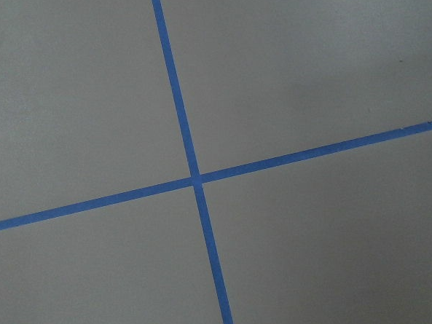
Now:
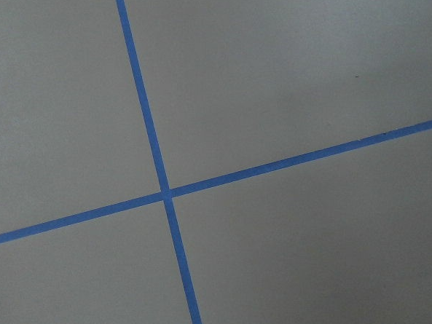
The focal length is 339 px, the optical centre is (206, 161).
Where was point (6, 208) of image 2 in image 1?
[33, 189]
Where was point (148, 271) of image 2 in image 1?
[176, 257]
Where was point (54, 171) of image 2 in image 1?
[82, 152]
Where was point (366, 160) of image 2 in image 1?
[409, 150]
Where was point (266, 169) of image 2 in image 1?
[301, 156]
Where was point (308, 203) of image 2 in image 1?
[345, 193]
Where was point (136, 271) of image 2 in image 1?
[164, 257]
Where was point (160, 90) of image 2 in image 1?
[192, 71]
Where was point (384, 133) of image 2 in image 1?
[428, 122]
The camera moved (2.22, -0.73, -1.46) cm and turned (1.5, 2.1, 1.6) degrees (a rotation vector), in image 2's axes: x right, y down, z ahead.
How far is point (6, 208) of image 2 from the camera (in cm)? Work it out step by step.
In image 1: (33, 189)
Lens distortion: small
With the camera's turn undone = (33, 189) rotated by (-1.5, -2.1, -1.6) degrees = (18, 204)
Shift in x = 18 - 6 = 12 px
Pixels from centre = 18 - 206 = -188 px
Depth = (focal length · move right - pixels from centre · move ahead) / shift = (339 · 2.22 - (-188) · (-1.46)) / 12 = (752.58 - 274.48) / 12 = 478.1 / 12 = 39.8 cm
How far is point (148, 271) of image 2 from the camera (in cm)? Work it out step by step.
In image 1: (176, 257)
Lens distortion: small
With the camera's turn undone = (176, 257) rotated by (-1.5, -2.1, -1.6) degrees = (166, 268)
Shift in x = 166 - 148 = 18 px
Pixels from centre = 166 - 206 = -40 px
Depth = (focal length · move right - pixels from centre · move ahead) / shift = (339 · 2.22 - (-40) · (-1.46)) / 18 = (752.58 - 58.4) / 18 = 694.18 / 18 = 38.6 cm
